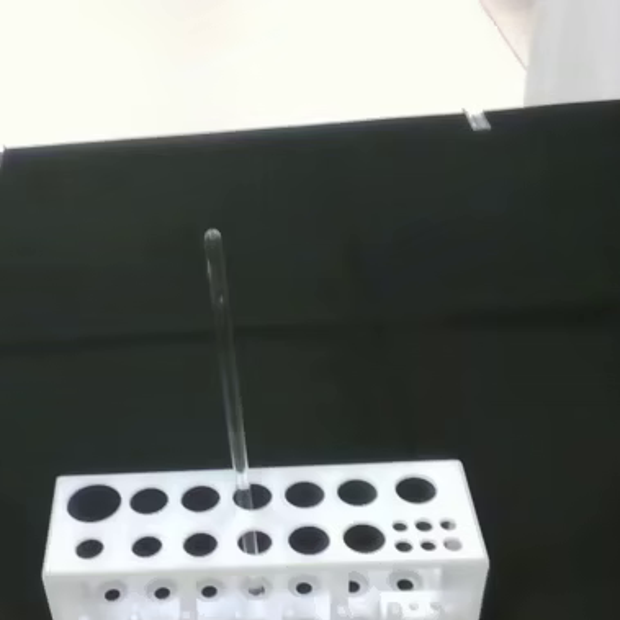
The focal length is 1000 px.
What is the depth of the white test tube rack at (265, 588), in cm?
51.9
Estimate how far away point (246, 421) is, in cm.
72.5
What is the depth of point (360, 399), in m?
0.734
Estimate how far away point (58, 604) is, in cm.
53.5
